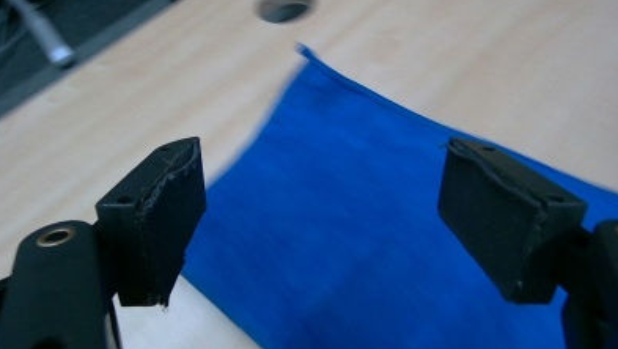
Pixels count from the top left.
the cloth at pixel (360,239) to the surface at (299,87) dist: 113 millimeters.
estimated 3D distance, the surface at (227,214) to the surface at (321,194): 54 millimeters.
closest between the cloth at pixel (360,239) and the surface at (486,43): The cloth at pixel (360,239).
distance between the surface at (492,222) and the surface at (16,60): 1874 millimeters.
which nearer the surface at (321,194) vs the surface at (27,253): The surface at (27,253).
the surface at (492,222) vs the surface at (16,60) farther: The surface at (16,60).
